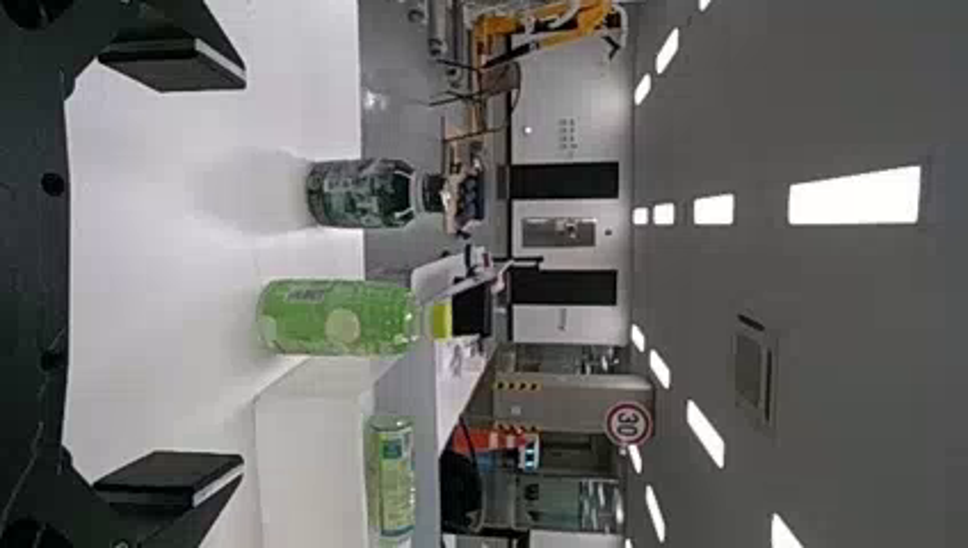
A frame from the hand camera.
camera range to the bottle seen at 368,192: 44.2 centimetres
the bottle seen at 368,192 span across: 6.6 centimetres
real length of the bottle seen at 368,192: 12.4 centimetres
